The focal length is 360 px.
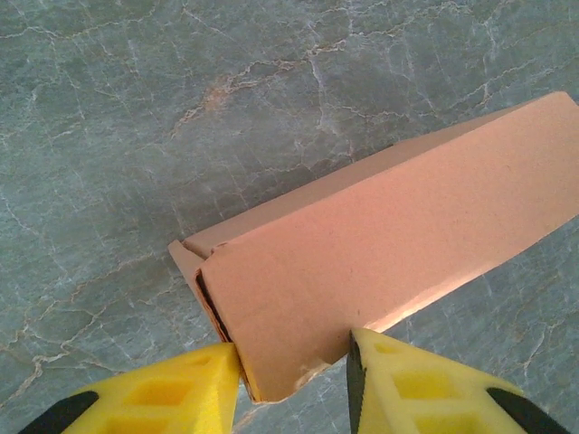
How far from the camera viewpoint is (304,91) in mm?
204

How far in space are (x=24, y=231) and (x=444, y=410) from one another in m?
0.177

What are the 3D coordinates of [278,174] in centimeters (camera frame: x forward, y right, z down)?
(20.1, -0.4, -2.5)

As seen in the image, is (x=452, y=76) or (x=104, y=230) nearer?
(x=104, y=230)

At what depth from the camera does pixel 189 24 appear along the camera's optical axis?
18.0cm

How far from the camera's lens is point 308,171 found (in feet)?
0.681

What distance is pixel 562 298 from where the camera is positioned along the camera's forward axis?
11.74 inches

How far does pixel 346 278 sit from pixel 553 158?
9.3 cm

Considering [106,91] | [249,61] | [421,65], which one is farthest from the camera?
[421,65]

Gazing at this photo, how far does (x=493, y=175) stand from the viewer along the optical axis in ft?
0.392

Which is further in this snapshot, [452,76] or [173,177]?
[452,76]

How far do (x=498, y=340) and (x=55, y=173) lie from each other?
0.313 m

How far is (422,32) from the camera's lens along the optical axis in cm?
23.3

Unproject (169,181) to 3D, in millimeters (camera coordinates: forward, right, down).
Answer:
(180, -58, -19)

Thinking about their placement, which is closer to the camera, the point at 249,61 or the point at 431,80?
the point at 249,61

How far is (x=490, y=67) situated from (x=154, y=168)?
245 millimetres

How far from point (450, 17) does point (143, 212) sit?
237mm

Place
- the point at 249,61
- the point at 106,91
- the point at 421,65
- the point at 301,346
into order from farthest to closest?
the point at 421,65 > the point at 249,61 > the point at 106,91 > the point at 301,346

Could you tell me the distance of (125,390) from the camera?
66 millimetres

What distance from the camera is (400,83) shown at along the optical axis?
0.228m

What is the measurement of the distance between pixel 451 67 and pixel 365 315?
0.215 metres

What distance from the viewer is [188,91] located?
0.594 ft

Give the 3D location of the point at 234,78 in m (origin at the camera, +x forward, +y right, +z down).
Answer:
(0.189, -0.027, -0.075)
